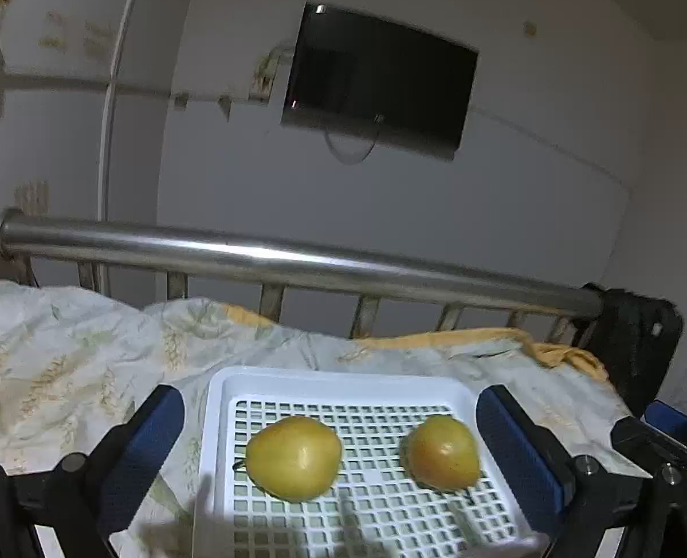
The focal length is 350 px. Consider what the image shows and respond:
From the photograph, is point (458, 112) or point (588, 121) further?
point (588, 121)

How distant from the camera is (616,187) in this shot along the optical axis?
1645 mm

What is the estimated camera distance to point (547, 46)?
4.154 feet

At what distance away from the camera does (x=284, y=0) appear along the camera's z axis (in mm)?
1081

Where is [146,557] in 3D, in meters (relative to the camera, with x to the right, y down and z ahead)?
(-0.143, 0.206, 0.168)

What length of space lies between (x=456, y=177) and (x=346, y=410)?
138.7cm

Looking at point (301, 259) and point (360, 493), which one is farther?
point (301, 259)

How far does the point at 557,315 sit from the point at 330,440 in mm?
540

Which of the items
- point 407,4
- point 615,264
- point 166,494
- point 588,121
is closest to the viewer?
point 166,494

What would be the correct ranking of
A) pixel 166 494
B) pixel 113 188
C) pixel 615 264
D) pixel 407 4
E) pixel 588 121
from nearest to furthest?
pixel 166 494
pixel 113 188
pixel 407 4
pixel 588 121
pixel 615 264

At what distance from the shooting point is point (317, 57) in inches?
45.11

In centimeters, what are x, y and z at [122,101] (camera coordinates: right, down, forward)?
(-65.5, -54.0, 80.8)

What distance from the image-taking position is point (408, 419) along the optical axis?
1.269ft

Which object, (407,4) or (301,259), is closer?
(301,259)

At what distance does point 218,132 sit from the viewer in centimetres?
129.5

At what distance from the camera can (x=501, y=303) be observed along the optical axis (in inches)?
21.16

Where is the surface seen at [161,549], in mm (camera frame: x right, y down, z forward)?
(-135, 204, 180)

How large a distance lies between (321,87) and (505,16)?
99.6cm

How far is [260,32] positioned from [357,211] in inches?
34.81

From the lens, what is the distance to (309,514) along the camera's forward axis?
0.249 meters

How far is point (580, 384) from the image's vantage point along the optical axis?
50.4 centimetres

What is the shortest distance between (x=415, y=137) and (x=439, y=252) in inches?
22.55

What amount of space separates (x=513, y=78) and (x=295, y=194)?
1.177 m
